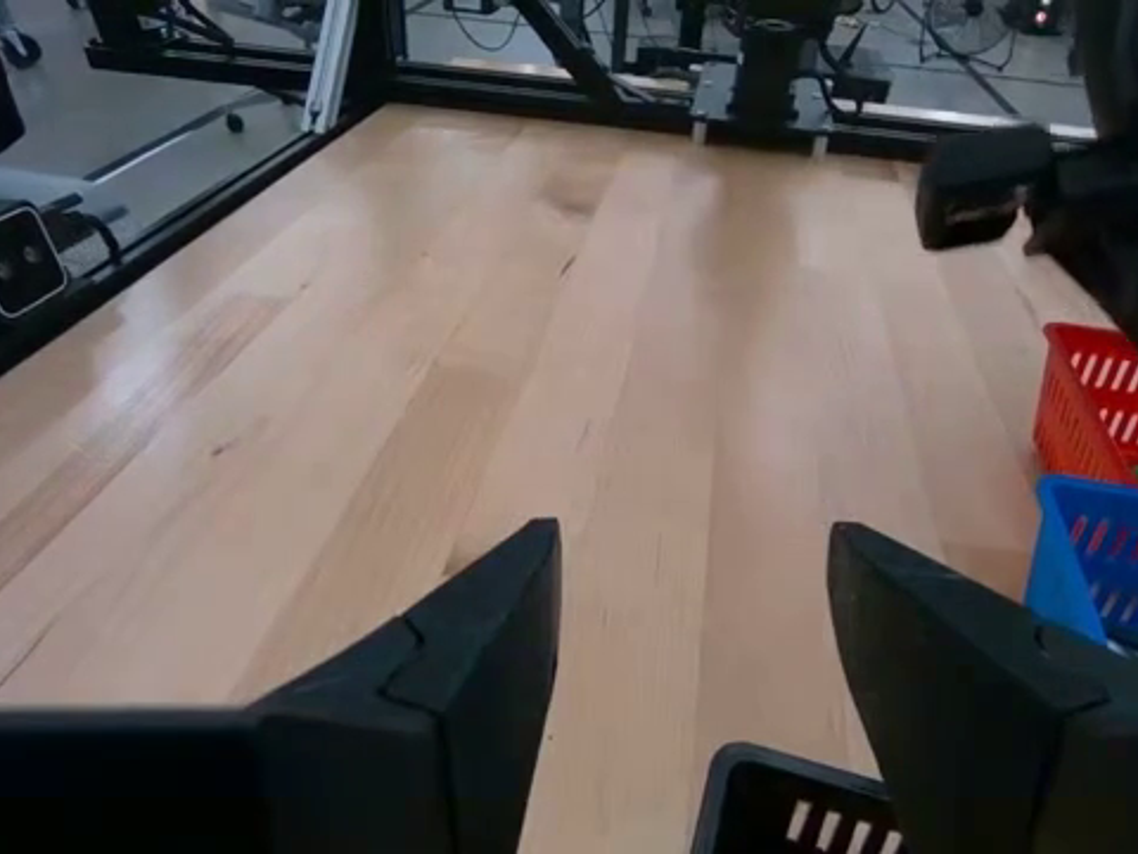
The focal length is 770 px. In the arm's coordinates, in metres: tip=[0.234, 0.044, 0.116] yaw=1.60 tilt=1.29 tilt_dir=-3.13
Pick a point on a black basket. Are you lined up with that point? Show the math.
Black basket: pixel (788, 810)
Spot straight below the gripper: below the picture
Error right in the picture ≈ 0.031 m
Error up in the picture ≈ 0.009 m
Picture right, in the arm's axes = (cos(yaw), sin(yaw)) = (cos(1.60), sin(1.60)) = (-0.029, 1.000)
Picture up, in the arm's axes = (-sin(yaw), cos(yaw)) = (-1.000, -0.029)
Move = error right × picture right + error up × picture up = 0.031 × (-0.029, 1.000) + 0.009 × (-1.000, -0.029) = (-0.010, 0.031) m
Goal = tip + move = (0.234, 0.044) + (-0.010, 0.031) = (0.224, 0.075) m
Distance to move = √((-0.010)² + 0.031²) = 0.033 m
Lined up (within 0.02 m)? 0.033 ≥ 0.02, so no
